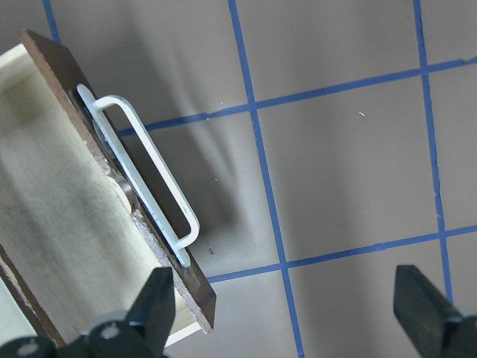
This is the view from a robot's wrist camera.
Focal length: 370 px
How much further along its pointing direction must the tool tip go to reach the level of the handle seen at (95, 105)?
Estimated 7.9in.

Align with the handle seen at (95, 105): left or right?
Left, I think.

